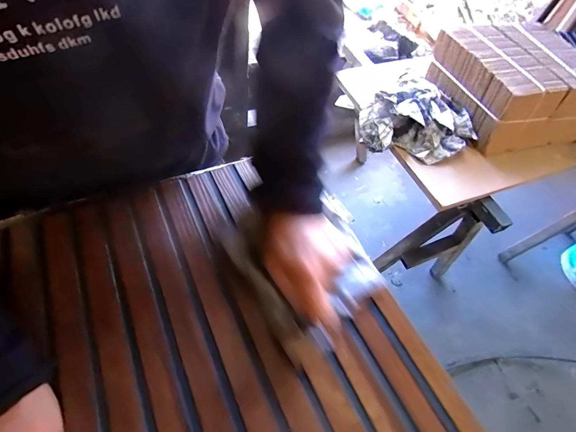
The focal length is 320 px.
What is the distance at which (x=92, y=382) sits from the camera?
26.1cm

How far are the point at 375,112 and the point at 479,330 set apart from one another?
1093 millimetres

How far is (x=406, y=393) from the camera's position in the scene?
0.295 m

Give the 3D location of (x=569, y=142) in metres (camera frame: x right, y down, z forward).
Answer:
(0.746, -0.199, 0.918)

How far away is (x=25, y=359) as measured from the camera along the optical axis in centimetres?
24.8

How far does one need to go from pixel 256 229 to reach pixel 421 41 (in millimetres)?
2553

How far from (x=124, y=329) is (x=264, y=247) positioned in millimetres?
149

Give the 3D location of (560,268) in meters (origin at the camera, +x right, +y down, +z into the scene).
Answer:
(1.155, 0.223, 1.484)

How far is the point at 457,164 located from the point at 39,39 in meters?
0.928

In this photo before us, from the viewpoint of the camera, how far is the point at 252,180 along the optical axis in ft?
1.303

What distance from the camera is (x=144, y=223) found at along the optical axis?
34.7cm

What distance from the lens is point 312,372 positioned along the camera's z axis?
287mm

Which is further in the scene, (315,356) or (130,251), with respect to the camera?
(130,251)

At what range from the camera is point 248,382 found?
27.7 centimetres

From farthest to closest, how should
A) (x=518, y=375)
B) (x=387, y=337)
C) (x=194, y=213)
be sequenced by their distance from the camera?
(x=518, y=375) → (x=194, y=213) → (x=387, y=337)

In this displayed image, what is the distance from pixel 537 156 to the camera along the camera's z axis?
3.191 ft

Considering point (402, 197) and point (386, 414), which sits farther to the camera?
point (402, 197)

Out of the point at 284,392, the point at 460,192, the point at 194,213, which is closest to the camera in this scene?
the point at 284,392

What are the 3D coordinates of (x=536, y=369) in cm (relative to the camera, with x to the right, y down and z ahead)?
(88.2, 54.8, 125.0)

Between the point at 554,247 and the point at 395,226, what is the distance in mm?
701

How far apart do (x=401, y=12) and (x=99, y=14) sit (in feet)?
9.317

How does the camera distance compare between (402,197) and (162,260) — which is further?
(402,197)

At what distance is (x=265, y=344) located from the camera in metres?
0.296
